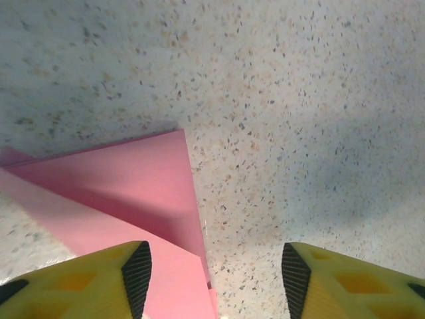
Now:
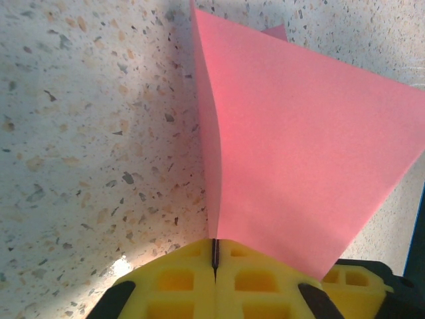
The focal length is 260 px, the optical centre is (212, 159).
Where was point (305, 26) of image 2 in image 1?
[249, 133]
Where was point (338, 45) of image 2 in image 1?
[298, 128]
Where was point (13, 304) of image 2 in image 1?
out of view
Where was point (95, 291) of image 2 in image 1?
out of view
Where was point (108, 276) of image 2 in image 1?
out of view
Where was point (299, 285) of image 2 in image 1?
on the gripper
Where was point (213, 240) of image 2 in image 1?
on the gripper
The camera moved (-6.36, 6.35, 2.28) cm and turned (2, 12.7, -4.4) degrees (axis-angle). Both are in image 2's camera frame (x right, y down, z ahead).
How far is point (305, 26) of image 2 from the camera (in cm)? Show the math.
Match in image 1: (249, 133)
Lens distortion: small
With the camera's turn undone = (249, 133) rotated by (-2, -12.7, 4.4) degrees = (193, 143)
Parallax in y = 143 - 26 = 117 px
Pixels from centre = 143 - 159 = -16 px
Depth = (focal length * move down - pixels from centre * move ahead) / parallax = (260 * 6.35 - (-16) * 2.28) / 117 = (1651 - (-36.48)) / 117 = 1687.48 / 117 = 14.4 cm
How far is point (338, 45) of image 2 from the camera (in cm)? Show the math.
Match in image 1: (298, 128)
Lens distortion: small
With the camera's turn undone = (298, 128) rotated by (-2, -12.7, 4.4) degrees = (239, 143)
Parallax in x = 239 - 338 = -99 px
Pixels from centre = 239 - 212 = 27 px
Depth = (focal length * move right - pixels from centre * move ahead) / parallax = (260 * (-6.36) - 27 * 2.28) / (-99) = (-1653.6 - 61.56) / (-99) = -1715.16 / (-99) = 17.3 cm
